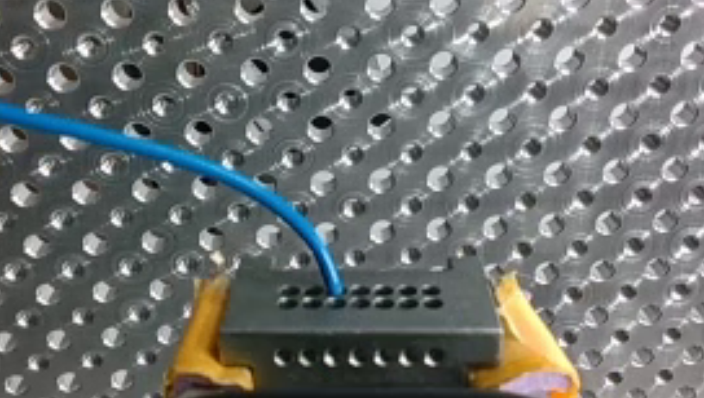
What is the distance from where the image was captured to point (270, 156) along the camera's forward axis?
26.1cm

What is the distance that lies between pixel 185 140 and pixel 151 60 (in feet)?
0.094

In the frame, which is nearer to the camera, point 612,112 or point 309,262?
point 612,112

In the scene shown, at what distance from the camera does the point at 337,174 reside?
10.46 inches

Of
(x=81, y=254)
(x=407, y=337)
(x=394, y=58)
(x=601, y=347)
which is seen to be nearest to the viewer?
(x=407, y=337)

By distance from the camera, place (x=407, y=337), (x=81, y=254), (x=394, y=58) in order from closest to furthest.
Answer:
1. (x=407, y=337)
2. (x=394, y=58)
3. (x=81, y=254)

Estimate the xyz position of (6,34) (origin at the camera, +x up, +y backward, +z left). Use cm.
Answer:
(5.0, -24.0, 10.6)

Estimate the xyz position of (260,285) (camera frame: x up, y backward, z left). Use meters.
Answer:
(-0.014, -0.124, 0.015)

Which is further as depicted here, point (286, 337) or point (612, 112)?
point (612, 112)

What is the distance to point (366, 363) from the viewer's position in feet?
0.374

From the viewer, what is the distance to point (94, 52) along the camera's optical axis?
0.243 metres

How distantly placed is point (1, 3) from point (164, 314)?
120 millimetres

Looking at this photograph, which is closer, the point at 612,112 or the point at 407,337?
the point at 407,337

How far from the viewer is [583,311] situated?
11.64 inches

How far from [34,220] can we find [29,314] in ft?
0.139

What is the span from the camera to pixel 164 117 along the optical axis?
254 mm

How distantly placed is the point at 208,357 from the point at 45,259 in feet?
0.596

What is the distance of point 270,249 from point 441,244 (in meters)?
0.061

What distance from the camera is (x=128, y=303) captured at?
28.6 centimetres

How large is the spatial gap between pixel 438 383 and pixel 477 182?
160 millimetres

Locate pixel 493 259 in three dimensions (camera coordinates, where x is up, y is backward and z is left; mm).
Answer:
(-22, -284, -51)

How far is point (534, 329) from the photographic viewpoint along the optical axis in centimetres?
12.0

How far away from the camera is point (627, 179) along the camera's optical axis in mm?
271
